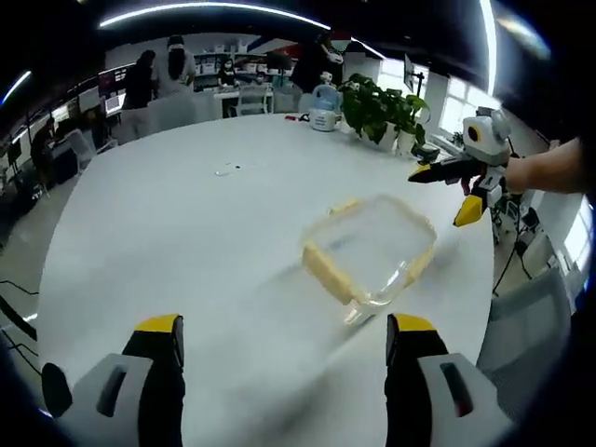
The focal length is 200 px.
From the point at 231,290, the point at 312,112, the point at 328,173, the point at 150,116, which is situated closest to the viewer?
the point at 231,290

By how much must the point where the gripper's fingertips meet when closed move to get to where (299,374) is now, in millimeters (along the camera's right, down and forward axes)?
(8, 87, 19)

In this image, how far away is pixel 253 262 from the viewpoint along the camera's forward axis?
23.9 cm

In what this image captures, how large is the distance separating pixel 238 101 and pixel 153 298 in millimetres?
2912

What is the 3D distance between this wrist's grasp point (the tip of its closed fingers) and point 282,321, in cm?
7.8

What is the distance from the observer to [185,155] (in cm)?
48.8

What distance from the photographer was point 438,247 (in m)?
0.293

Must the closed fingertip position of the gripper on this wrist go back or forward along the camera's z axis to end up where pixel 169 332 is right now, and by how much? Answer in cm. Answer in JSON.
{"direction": "back", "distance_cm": 5.2}

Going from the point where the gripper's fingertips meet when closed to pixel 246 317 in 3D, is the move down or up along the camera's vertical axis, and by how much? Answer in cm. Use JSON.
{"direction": "down", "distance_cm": 4.5}

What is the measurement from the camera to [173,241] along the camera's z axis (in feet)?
0.812

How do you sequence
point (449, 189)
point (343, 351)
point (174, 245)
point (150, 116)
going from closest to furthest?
point (343, 351) → point (174, 245) → point (449, 189) → point (150, 116)

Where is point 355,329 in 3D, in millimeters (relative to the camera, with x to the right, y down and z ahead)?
(66, 111, 182)

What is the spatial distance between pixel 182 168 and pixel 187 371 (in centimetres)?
44.4

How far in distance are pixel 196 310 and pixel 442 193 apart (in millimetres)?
671

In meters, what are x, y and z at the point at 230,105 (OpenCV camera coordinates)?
(-0.937, -1.781, 2.447)

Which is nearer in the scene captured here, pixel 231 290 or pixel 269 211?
pixel 231 290

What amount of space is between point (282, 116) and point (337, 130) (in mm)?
334

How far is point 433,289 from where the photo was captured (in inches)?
8.78

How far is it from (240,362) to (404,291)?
21.3cm

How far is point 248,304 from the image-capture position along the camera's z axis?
19.6 cm

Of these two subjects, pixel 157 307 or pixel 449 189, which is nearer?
pixel 157 307

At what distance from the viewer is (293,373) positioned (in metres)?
0.144

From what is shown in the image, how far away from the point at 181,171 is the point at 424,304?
539 millimetres

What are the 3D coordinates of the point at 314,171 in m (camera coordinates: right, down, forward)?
(0.049, -0.124, 0.448)

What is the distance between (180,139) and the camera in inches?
23.94

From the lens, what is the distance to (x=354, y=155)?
574mm

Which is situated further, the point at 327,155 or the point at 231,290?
the point at 327,155
